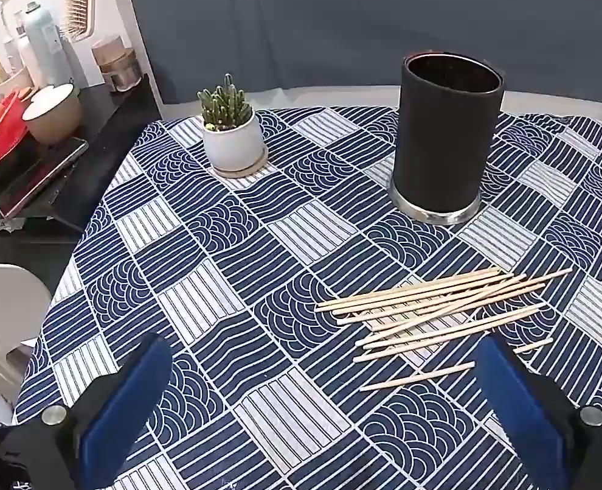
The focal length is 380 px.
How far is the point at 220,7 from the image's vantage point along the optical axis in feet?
1.686

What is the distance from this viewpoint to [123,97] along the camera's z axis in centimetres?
56.7

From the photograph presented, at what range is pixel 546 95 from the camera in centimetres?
56.6

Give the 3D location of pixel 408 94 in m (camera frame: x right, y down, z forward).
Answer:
(0.103, -0.145, 0.328)

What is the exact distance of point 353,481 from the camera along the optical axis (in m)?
0.246

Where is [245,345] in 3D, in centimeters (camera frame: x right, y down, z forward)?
(-5.1, 9.2, 33.1)

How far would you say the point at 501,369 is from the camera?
0.286 ft

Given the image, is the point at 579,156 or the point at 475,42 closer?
the point at 579,156

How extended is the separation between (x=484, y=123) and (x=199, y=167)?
373 mm

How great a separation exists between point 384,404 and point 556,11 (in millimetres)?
664

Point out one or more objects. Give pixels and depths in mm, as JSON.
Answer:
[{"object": "cream bowl", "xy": [51, 112], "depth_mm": 452}, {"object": "blue-and-white patchwork-print tablecloth", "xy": [261, 262], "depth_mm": 394}, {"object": "white ceramic pot", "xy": [233, 133], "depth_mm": 436}]

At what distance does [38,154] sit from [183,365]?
426 mm

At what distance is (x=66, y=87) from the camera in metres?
0.482

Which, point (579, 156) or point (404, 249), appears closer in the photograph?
point (404, 249)

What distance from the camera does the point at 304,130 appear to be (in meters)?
0.545

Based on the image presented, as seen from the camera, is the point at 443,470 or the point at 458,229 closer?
the point at 443,470

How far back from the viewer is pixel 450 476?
0.236 metres

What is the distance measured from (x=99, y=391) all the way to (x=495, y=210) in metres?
0.442
